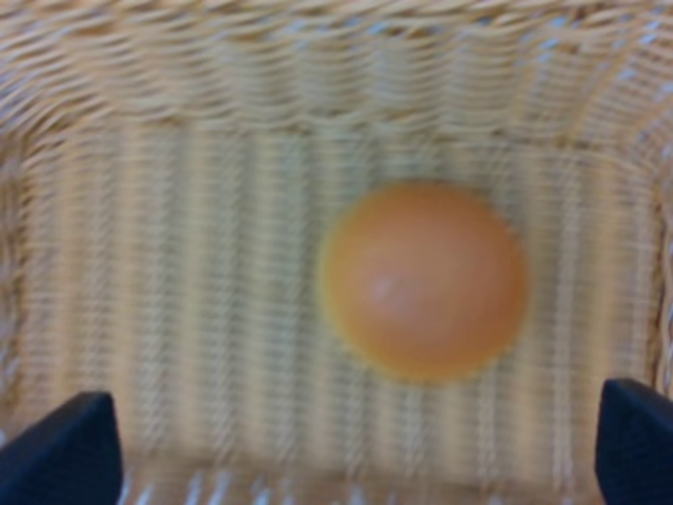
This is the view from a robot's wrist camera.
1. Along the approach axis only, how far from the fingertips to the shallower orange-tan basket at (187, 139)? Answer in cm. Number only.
13.3
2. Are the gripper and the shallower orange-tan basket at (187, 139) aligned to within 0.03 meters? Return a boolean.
False
